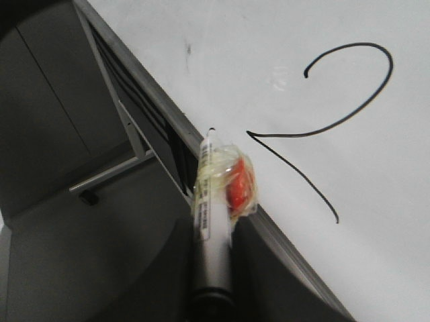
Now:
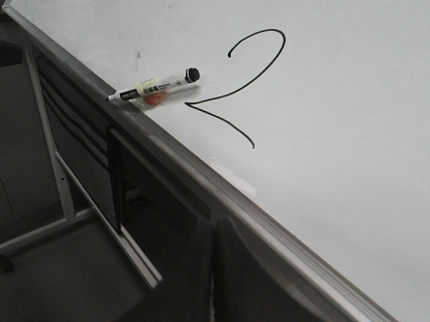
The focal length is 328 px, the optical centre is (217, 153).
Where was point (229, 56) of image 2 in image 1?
[306, 75]
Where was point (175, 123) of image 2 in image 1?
hidden
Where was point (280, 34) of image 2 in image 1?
[384, 54]
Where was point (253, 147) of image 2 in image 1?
[337, 221]
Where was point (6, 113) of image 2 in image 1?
[65, 65]
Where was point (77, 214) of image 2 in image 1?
[147, 152]
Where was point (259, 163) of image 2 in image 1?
[344, 246]
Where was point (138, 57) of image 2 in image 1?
[189, 52]
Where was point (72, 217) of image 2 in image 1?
[142, 156]
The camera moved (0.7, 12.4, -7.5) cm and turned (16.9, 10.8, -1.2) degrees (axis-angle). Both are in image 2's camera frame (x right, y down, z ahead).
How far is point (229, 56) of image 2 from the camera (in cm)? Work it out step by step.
Match in image 1: (306, 75)
Lens distortion: small
With the camera's turn undone = (306, 75) rotated by (-16.9, -10.8, 1.2) degrees = (241, 175)
Parallax in y = 175 - 56 = 119 px
Pixels from centre = 175 - 153 = 22 px
Depth = (focal length × move down - pixels from centre × move ahead) / parallax = (328 × 12.4 - 22 × (-7.5)) / 119 = (4067.2 - (-165)) / 119 = 4232.2 / 119 = 35.6 cm
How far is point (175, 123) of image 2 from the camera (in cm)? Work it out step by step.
Match in image 1: hidden, so can't triangulate
Depth ≈ 35.9 cm
